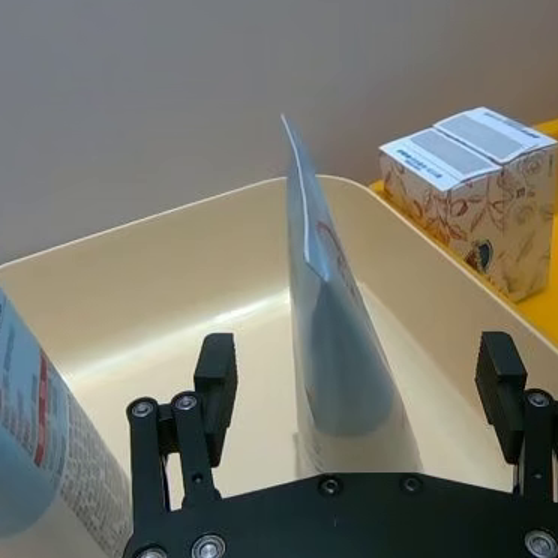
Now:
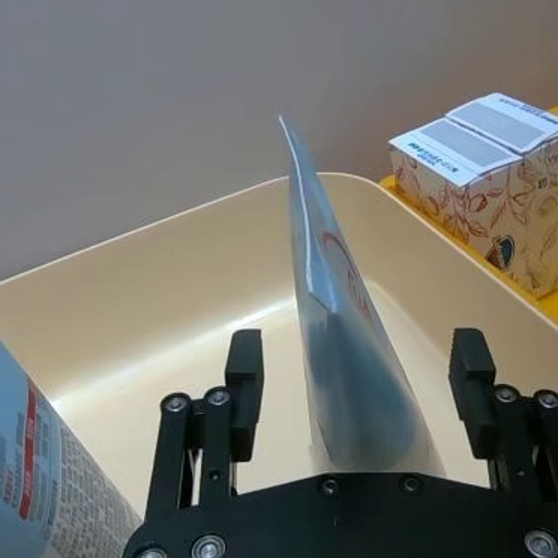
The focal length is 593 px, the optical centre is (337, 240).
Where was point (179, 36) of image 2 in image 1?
[186, 40]
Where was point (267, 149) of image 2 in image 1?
[264, 150]
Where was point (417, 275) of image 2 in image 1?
[401, 275]
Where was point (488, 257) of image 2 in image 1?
[467, 259]
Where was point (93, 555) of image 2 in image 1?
[94, 509]
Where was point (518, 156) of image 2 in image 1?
[498, 166]
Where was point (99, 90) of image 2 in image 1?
[108, 87]
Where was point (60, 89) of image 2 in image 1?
[72, 84]
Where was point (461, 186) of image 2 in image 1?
[443, 191]
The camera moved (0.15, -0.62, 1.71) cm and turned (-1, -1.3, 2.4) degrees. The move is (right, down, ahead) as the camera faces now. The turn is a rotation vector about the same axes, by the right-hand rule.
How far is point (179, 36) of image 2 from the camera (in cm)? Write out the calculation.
Same point in image 1: (186, 40)
Lens distortion: small
Corrected for the turn = (186, 40) rotated by (1, 1.3, -2.4) degrees = (191, 36)
Shift in x = 191 - 179 = 12 px
Pixels from centre = 191 - 337 = -146 px
Depth = (focal length · move right - pixels from centre · move ahead) / shift = (593 · 0.15 - (-146) · 1.71) / 12 = (88.95 - (-249.66)) / 12 = 338.61 / 12 = 28.2 cm
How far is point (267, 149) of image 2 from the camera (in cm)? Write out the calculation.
Same point in image 1: (264, 150)
Lens distortion: small
Corrected for the turn = (264, 150) rotated by (1, 1.3, -2.4) degrees = (274, 142)
Shift in x = 274 - 267 = 7 px, too small to triangulate
Depth by eye ≈ 32.7 cm
